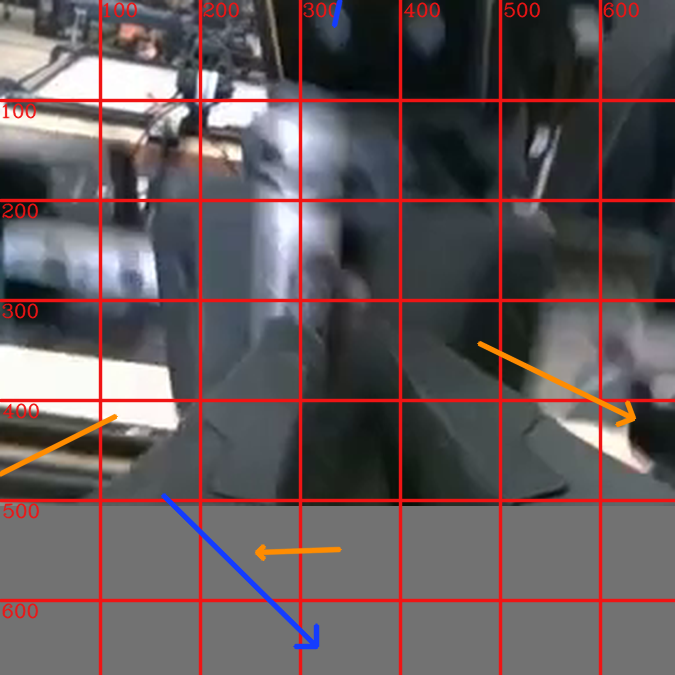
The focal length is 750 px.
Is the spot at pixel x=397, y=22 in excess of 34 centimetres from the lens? no
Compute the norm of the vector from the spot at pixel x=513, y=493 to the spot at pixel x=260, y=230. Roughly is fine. 8 centimetres
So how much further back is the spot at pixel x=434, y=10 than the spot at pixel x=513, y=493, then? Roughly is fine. 8 centimetres
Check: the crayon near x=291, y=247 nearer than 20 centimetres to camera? yes
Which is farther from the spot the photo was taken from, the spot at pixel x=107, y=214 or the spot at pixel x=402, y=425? the spot at pixel x=107, y=214
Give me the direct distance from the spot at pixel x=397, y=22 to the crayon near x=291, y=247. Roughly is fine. 5 centimetres
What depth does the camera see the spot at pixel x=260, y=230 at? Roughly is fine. 14 centimetres
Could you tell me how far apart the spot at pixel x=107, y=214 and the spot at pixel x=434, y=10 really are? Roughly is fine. 9 centimetres
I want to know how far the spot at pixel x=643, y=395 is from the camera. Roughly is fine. 16 centimetres
